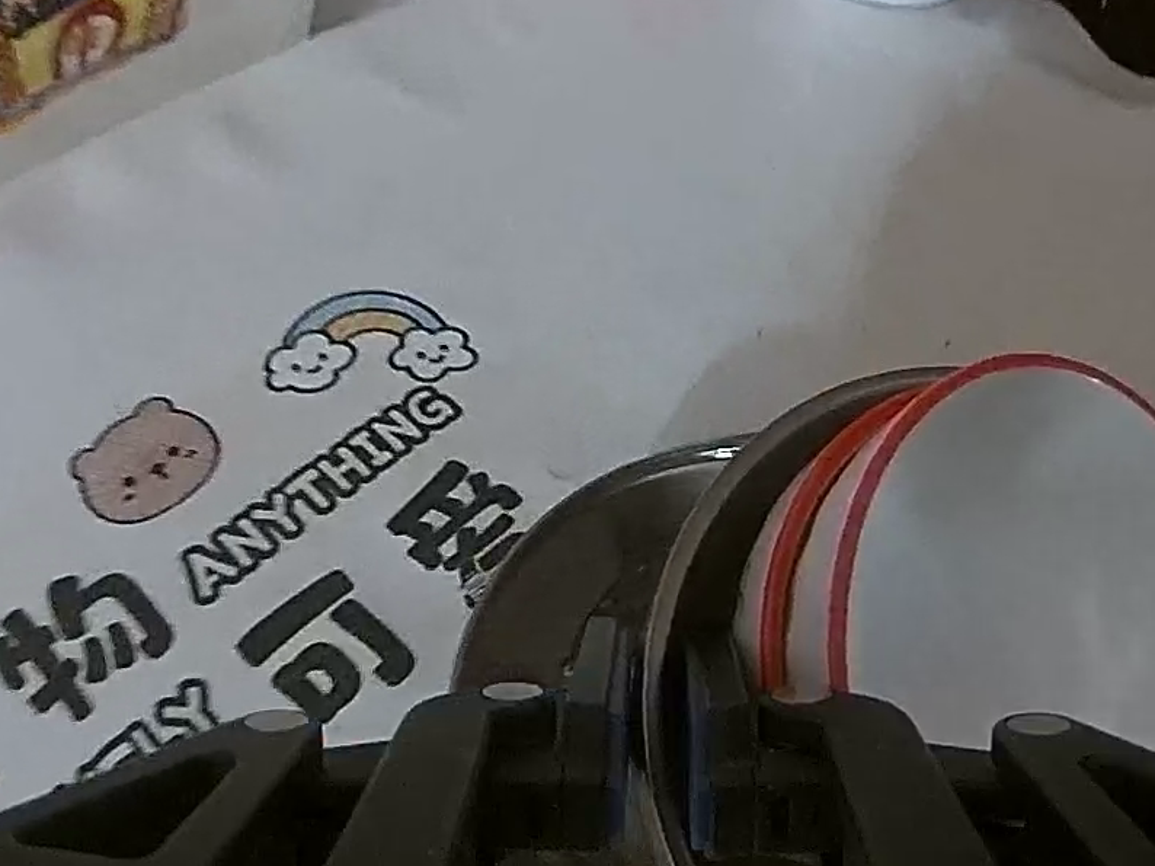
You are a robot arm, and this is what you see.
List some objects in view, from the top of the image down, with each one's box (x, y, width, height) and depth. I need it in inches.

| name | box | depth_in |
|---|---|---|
| white red-rimmed bowl | [735, 389, 183, 310] | 5.4 |
| white red-rimmed bowl | [770, 405, 133, 297] | 5.3 |

